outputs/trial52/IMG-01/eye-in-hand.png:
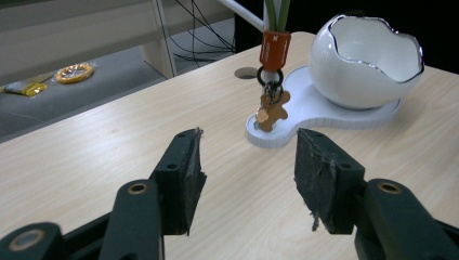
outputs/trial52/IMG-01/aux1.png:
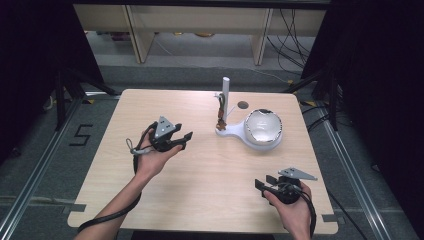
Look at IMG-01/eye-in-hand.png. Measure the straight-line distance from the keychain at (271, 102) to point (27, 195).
roughly 11.6 inches
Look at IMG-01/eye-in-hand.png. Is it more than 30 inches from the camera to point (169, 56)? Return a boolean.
True
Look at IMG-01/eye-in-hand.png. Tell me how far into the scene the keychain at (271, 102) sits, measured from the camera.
The camera is 10.1 inches from the keychain at (271, 102).
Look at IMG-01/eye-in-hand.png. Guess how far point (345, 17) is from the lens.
The camera is 11.5 inches from point (345, 17).
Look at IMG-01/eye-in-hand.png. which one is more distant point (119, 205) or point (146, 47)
It's point (146, 47).
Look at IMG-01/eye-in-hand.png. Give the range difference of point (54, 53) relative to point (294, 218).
45.1 inches behind.
